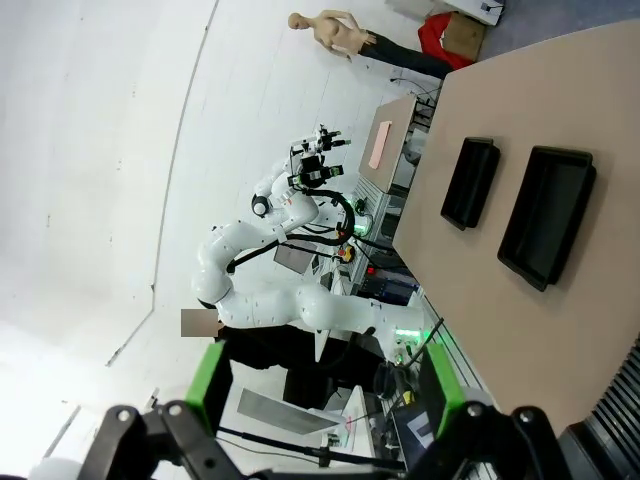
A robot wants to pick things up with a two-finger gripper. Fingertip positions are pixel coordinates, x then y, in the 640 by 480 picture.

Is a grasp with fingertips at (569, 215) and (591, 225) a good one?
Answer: Yes

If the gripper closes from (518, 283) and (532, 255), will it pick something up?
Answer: Yes

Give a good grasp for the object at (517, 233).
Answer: [[560, 172], [568, 144]]

